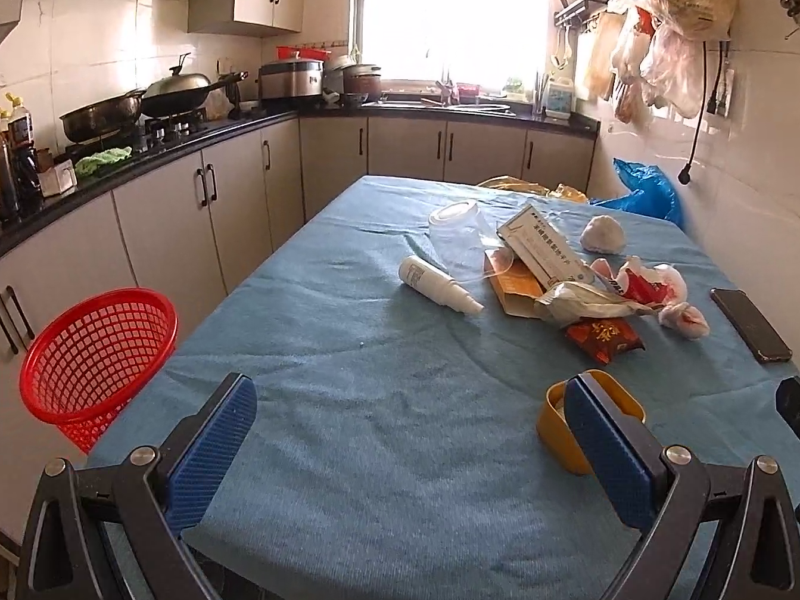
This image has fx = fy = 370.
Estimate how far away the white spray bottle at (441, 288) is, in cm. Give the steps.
Actual span ≈ 9.6 cm
Edge pixels: (400, 263), (480, 312)
Span in pixels = √((480 − 400)² + (312 − 263)²) = 94 px
Distance = focal length × actual span ÷ span in pixels = 370 × 9.6 ÷ 94 = 37.8 cm
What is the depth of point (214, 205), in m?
1.13
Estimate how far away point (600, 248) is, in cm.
48.8
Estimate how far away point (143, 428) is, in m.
0.20
